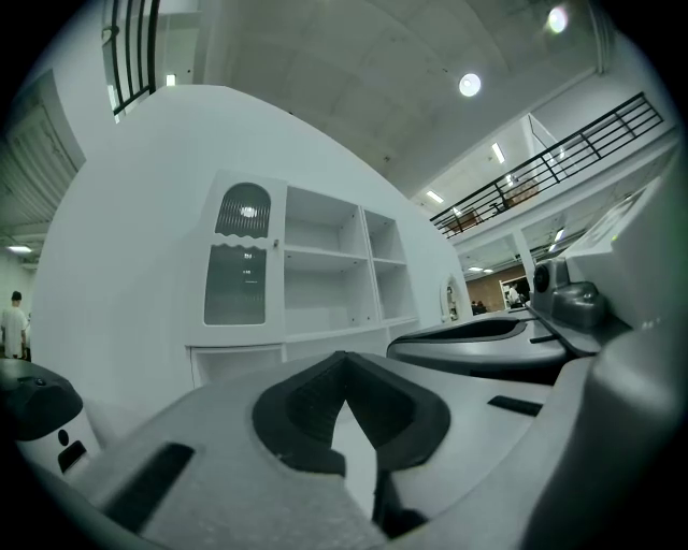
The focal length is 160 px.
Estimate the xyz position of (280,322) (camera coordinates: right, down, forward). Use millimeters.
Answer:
(-201, 155, 475)

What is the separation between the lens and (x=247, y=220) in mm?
512

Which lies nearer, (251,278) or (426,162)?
(251,278)

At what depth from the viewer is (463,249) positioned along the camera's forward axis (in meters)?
3.818

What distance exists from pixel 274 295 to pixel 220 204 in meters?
0.384

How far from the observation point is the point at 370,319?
732mm

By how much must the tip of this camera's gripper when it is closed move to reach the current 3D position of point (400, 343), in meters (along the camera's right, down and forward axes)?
(0.031, -0.004, -0.005)

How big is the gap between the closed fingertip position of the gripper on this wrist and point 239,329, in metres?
0.445

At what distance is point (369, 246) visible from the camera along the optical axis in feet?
2.607

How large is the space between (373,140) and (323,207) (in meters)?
4.559

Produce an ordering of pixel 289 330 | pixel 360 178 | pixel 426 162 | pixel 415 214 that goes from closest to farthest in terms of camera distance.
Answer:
1. pixel 289 330
2. pixel 360 178
3. pixel 415 214
4. pixel 426 162

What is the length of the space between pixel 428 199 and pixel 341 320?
5957 mm

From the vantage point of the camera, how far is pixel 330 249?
3.169ft

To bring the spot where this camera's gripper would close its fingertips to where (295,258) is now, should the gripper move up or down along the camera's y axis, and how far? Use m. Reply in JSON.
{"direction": "up", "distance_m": 0.115}

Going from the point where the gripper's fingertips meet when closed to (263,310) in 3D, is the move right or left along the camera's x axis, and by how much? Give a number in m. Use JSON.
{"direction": "left", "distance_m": 0.256}

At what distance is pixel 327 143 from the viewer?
1337 mm

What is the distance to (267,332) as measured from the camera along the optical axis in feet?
1.465

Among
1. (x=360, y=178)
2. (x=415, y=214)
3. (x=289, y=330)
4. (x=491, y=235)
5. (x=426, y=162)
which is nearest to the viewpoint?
(x=289, y=330)

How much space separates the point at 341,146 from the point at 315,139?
1.000ft

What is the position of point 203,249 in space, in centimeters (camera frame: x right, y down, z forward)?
(-43.6, -7.3, 40.9)

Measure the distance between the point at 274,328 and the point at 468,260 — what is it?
625.4cm

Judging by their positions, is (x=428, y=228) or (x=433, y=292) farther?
(x=428, y=228)

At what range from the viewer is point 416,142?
12.380 ft

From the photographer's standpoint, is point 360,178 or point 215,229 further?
point 360,178

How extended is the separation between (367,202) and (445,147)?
4170 mm

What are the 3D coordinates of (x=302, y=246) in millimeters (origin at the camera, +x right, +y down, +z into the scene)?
(-231, -148, 873)

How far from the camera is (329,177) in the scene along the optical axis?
1.167 meters
